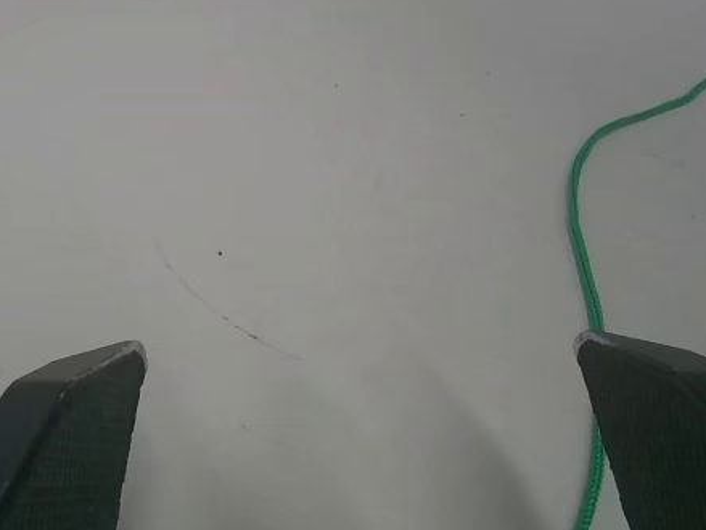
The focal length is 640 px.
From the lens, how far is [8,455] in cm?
6.0

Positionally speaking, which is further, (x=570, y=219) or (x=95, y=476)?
(x=570, y=219)

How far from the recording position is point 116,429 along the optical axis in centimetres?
8.5

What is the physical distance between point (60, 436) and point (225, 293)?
10.9 centimetres

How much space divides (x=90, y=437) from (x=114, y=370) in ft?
0.042

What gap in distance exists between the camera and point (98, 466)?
0.076 m

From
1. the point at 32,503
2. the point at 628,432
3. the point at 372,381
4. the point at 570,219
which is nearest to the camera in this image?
the point at 32,503

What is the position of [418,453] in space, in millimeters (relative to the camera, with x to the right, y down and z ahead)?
(15, 44, 145)

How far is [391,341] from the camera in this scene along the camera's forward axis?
0.547ft

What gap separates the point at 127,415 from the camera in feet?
0.298

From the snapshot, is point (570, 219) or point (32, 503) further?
point (570, 219)

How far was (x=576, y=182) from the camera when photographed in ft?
0.719

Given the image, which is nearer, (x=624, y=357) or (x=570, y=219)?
(x=624, y=357)

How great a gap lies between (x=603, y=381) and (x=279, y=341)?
0.089m

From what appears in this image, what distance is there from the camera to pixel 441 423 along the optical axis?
0.496 ft

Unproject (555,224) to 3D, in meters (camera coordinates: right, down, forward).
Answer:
(0.064, -0.013, 0.208)

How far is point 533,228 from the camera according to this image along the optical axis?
0.205 meters

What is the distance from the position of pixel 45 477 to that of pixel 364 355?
10.7 centimetres

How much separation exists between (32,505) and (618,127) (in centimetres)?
24.1

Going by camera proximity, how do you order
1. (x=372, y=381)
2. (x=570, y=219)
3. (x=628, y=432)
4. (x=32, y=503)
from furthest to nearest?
(x=570, y=219) > (x=372, y=381) > (x=628, y=432) > (x=32, y=503)

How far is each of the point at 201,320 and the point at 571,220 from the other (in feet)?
0.393

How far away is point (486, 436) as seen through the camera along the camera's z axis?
0.150m

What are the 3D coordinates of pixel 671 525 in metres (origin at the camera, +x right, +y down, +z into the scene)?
(0.038, 0.032, 0.077)
